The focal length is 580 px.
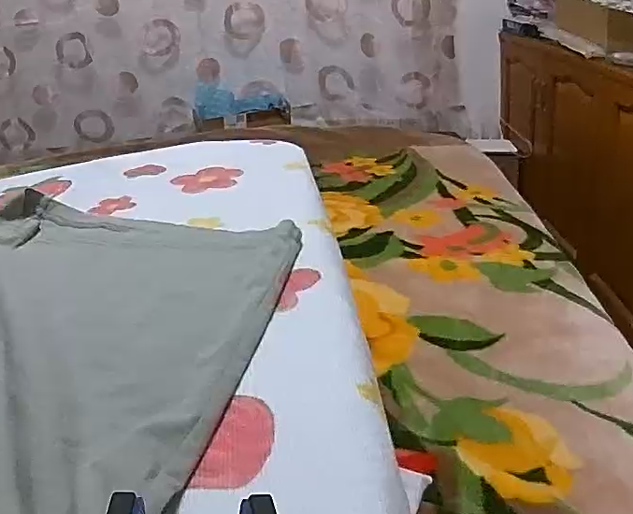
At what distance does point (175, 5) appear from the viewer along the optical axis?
1.890 meters

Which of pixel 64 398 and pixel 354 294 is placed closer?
pixel 64 398

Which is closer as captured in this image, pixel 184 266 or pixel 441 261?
pixel 184 266

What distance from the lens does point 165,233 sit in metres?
0.346

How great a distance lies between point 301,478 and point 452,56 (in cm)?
203.5

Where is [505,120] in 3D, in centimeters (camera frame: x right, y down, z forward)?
(72.2, -53.1, 209.5)

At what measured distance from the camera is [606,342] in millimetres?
674

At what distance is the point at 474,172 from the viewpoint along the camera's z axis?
1.235m

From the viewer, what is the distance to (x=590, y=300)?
0.765m

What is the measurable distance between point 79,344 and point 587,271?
5.368 feet

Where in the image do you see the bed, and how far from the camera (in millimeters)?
(290,478), 181 millimeters

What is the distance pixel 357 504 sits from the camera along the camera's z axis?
17.1 cm

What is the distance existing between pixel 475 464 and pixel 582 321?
12.60 inches

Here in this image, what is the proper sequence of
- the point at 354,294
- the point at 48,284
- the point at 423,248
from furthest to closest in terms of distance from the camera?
the point at 423,248, the point at 354,294, the point at 48,284

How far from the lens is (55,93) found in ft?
6.469

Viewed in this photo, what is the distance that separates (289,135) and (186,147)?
98.1 cm

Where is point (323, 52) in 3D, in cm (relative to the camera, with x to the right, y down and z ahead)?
(4.9, -72.4, 198.8)

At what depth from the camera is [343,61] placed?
1996 mm
